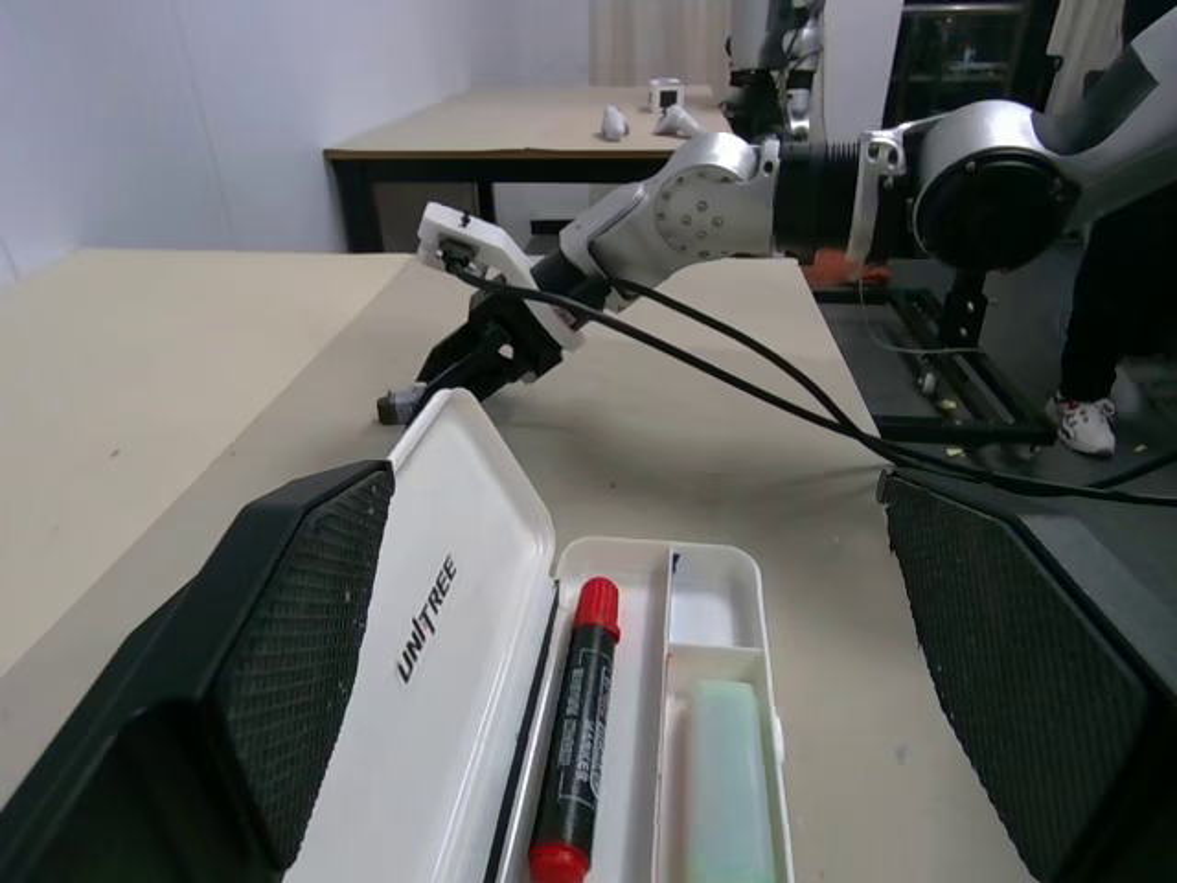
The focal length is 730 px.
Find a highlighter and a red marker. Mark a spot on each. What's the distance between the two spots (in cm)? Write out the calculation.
Highlighter: pixel (734, 782), depth ≈ 23.3 cm
Red marker: pixel (580, 720), depth ≈ 24.5 cm
Gap in the image plane ≈ 5.2 cm
Depth gap = 24.5 − 23.3 = 1.2 cm
Distance = √(gap in the image plane² + depth gap²) = √(5.2² + 1.2²) = 5.3 cm
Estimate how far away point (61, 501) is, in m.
0.393
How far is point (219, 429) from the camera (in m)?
0.456
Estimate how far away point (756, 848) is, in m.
0.214
